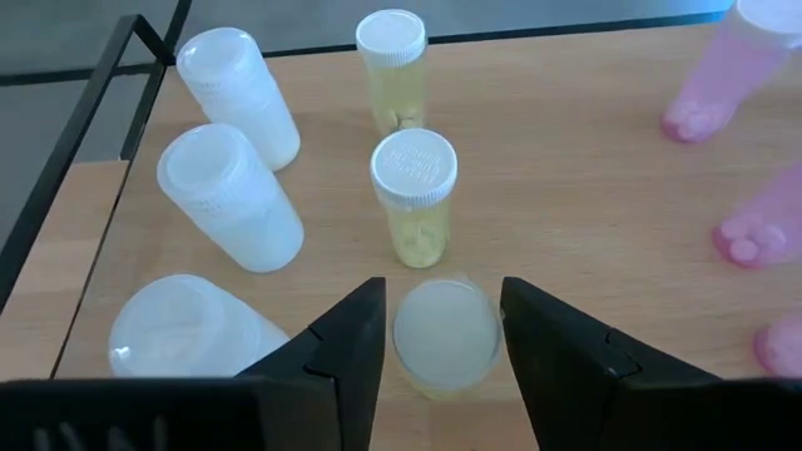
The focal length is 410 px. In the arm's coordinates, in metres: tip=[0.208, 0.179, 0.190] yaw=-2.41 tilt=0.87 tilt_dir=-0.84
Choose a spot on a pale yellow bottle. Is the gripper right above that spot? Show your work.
Pale yellow bottle: pixel (441, 337)
Going straight down, the gripper lands at: (442, 299)
Error right in the picture ≈ 0.000 m
Error up in the picture ≈ -0.012 m
Picture right, in the arm's axes = (cos(yaw), sin(yaw)) = (cos(-2.41), sin(-2.41)) = (-0.744, -0.668)
Picture up, in the arm's axes = (-sin(yaw), cos(yaw)) = (0.668, -0.744)
Move = error right × picture right + error up × picture up = 0.000 × (-0.744, -0.668) + (-0.012) × (0.668, -0.744) = (-0.008, 0.009) m
New position = tip + move = (0.208, 0.179) + (-0.008, 0.009) = (0.200, 0.188) m
Distance to move = √((-0.008)² + 0.009²) = 0.012 m
Lined up (within 0.02 m)? 0.012 < 0.02, so yes
